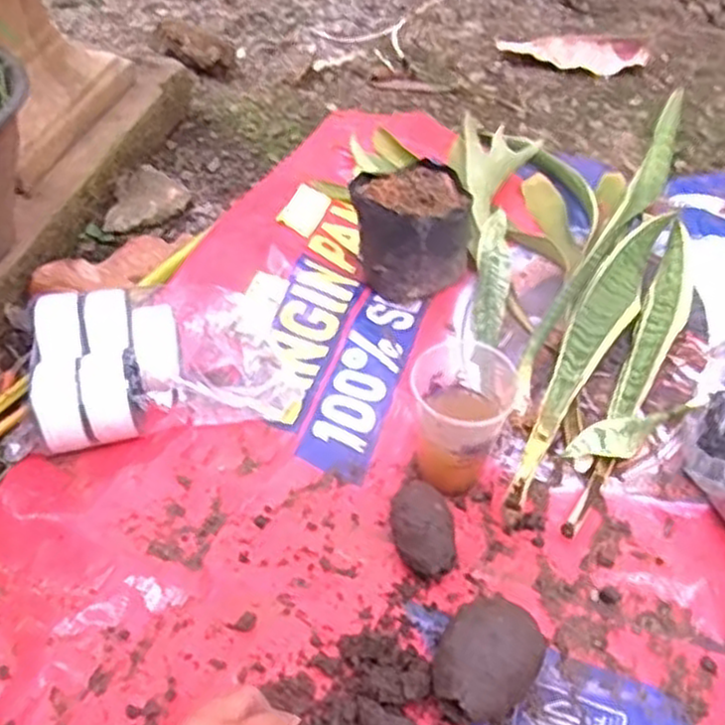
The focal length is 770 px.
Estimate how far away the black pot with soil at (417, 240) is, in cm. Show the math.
Endpoints: (414, 162), (414, 302)
Physical size ≈ 16.6 cm
Size in the image = 302 - 162 = 140 px
Distance = focal length · physical size / size in the image = 770 · 16.6 / 140 = 91.3 cm
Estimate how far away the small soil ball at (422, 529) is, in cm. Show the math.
Endpoints: (413, 478), (431, 579)
Physical size ≈ 8.7 cm
Size in the image = √((431 - 413)² + (579 - 478)²) = 103 px
Distance = focal length · physical size / size in the image = 770 · 8.7 / 103 = 65.0 cm
